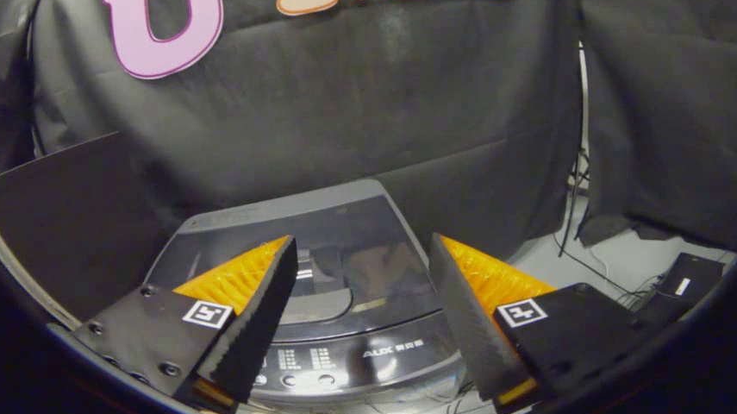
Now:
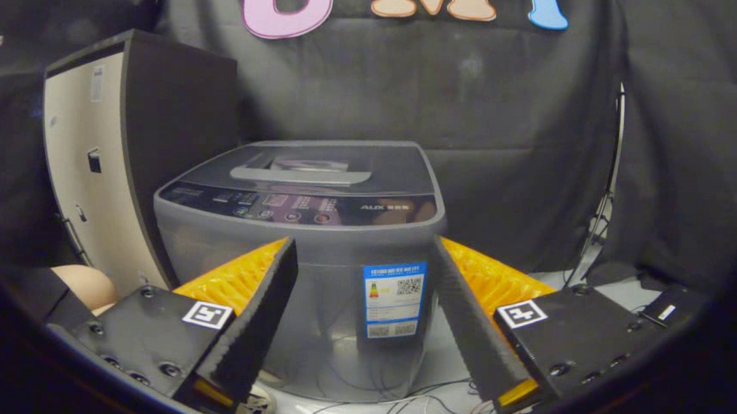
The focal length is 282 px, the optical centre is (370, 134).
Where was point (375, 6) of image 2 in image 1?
[282, 3]
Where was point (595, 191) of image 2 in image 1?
[571, 155]
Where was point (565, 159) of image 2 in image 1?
[539, 138]
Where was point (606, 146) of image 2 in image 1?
[576, 112]
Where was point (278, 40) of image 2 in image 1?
[167, 79]
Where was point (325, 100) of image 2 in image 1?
[249, 142]
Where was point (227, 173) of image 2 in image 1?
hidden
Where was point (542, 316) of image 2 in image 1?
on the gripper
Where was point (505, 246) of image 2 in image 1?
[494, 236]
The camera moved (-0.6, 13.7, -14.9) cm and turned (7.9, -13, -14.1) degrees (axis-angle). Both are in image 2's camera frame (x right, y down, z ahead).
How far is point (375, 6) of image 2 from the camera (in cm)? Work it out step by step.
Match in image 1: (282, 3)
Lens distortion: too large to triangulate
Estimated depth ≈ 62.6 cm
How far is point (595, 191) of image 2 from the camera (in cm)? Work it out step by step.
Match in image 1: (571, 155)
Lens distortion: too large to triangulate
Estimated depth ≈ 70.0 cm
